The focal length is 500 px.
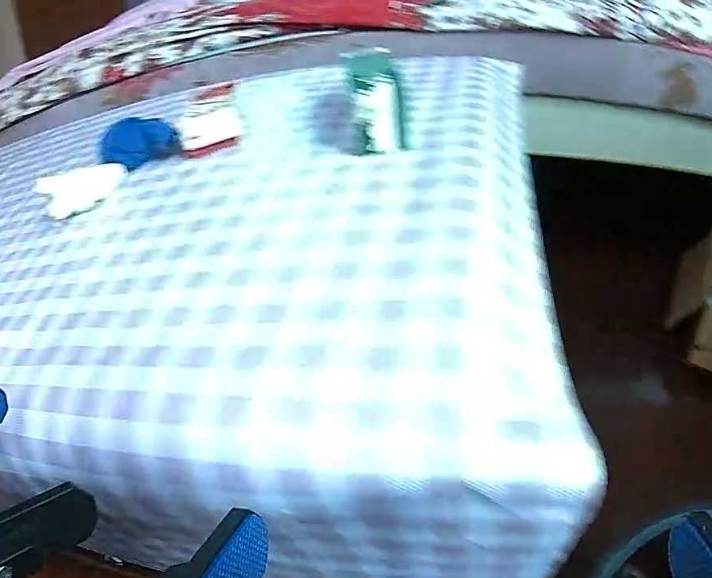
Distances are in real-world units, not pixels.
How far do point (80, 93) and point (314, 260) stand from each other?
0.768 meters

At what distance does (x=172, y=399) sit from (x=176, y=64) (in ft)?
2.189

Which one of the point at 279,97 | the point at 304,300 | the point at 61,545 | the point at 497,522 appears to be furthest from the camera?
the point at 279,97

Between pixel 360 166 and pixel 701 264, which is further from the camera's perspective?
pixel 701 264

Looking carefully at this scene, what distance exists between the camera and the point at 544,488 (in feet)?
0.515

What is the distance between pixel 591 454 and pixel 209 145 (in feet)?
1.279

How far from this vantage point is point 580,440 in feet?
0.532

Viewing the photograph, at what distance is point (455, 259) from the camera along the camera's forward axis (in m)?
0.242

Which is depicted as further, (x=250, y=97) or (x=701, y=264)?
(x=701, y=264)

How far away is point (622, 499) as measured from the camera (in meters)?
0.528

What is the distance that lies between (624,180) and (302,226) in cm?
109.1

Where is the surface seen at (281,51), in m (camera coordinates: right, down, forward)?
(-0.121, -0.342, 0.654)

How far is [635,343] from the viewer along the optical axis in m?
0.718

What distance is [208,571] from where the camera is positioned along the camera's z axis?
8.4cm

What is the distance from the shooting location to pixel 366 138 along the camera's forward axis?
343 mm

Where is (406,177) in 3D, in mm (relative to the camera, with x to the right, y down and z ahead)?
(31, -73, 317)

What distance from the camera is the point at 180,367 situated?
0.725 feet

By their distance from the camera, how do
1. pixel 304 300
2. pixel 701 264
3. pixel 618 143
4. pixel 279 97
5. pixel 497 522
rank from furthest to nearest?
pixel 701 264 > pixel 618 143 > pixel 279 97 > pixel 304 300 > pixel 497 522

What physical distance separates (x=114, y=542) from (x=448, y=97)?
0.457 meters

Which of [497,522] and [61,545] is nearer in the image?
[61,545]

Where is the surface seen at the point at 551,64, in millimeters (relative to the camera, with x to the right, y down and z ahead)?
(244, -316, 588)

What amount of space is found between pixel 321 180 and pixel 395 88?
80 millimetres

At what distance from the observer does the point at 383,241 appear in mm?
264
